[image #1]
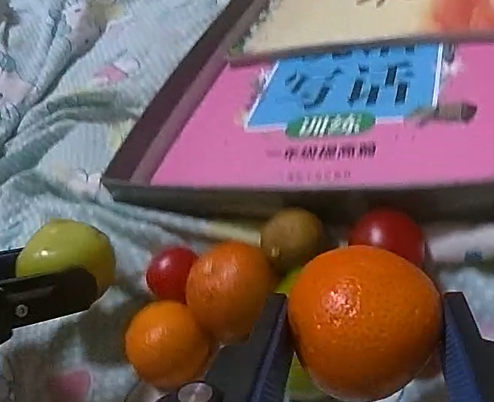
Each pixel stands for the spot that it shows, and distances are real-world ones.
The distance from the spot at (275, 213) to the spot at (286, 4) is 0.228 meters.
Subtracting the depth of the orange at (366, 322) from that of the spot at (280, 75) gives 0.203 meters.
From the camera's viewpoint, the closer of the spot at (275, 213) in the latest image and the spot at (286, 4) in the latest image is the spot at (275, 213) in the latest image.
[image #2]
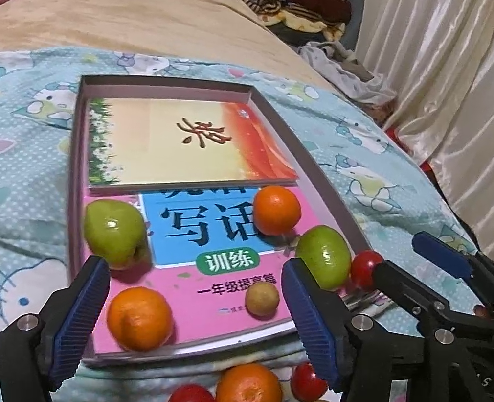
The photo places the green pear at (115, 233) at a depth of 0.166 meters.
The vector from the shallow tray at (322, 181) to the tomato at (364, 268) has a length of 0.108 meters.
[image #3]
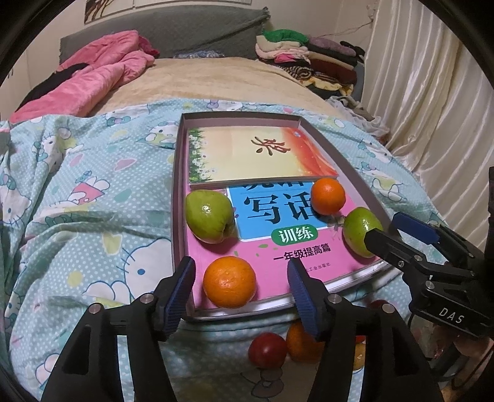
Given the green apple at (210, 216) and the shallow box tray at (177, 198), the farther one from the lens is the shallow box tray.
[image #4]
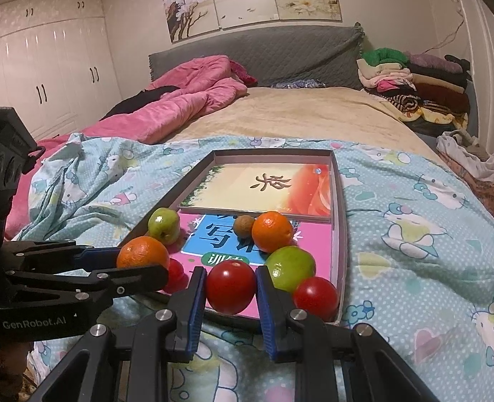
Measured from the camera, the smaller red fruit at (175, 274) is 0.162 meters away.
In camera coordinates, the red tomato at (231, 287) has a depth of 0.099 meters.
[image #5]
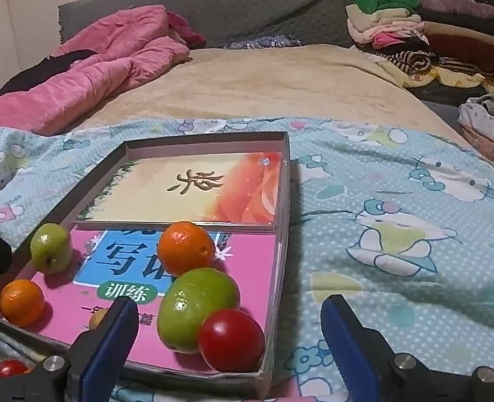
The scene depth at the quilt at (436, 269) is 0.173 meters.
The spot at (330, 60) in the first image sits 0.287 meters from the camera.
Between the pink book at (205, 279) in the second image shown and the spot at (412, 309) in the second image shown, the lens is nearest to the spot at (412, 309) in the second image shown.
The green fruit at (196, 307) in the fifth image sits 0.151 meters from the camera.
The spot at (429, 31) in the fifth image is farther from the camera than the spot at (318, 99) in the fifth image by 0.558 meters.
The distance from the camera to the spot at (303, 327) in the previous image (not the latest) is 0.068 meters.
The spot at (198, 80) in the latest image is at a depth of 0.871 meters.
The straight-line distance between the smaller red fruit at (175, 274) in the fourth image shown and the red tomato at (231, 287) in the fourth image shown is 0.082 meters.
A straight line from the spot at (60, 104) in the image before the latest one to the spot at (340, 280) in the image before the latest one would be 2.607 meters long.
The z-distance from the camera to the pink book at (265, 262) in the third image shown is 0.160 meters.
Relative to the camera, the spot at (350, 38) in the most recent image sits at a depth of 1.668 meters.
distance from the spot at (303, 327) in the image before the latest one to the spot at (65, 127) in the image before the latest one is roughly 2.563 meters
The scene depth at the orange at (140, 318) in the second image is 0.143 meters.
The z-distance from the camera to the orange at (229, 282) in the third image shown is 0.117 meters.
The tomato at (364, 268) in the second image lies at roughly 0.210 meters from the camera.
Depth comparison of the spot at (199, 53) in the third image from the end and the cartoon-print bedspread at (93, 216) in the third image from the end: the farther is the spot at (199, 53) in the third image from the end.
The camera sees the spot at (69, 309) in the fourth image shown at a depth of 0.060 meters.
